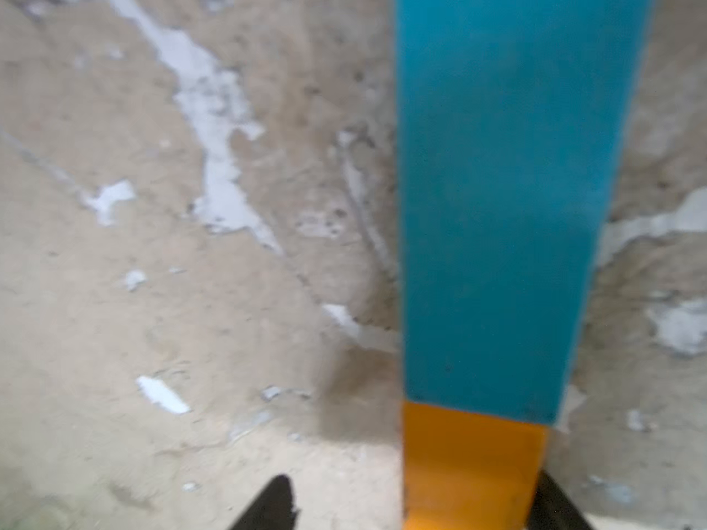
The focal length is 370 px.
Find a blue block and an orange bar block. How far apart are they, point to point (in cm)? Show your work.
Blue block: at (478, 306), depth: about 6.0 cm
Orange bar block: at (471, 456), depth: about 7.5 cm
Difference in the image plane: about 2.9 cm
Depth difference = 7.5 - 6.0 = 1.5 cm
Distance = sqrt(difference in the image plane^2 + depth difference^2) = sqrt(2.9^2 + 1.5^2) = 3.3 cm
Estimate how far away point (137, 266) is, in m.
0.096
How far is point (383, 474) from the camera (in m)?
0.108
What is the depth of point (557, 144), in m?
0.047
